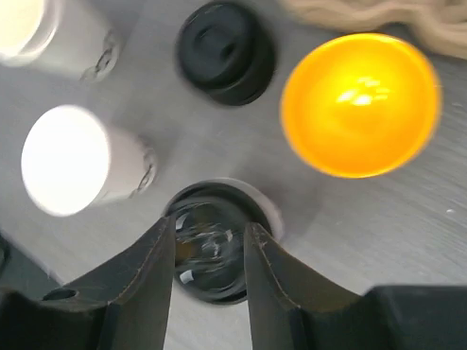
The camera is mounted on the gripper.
The side of the image the cup must move toward to reach the yellow bowl at [361, 99] is the right.
In image terms, the vertical direction the yellow bowl at [361, 99] must move to reach the cup is up.
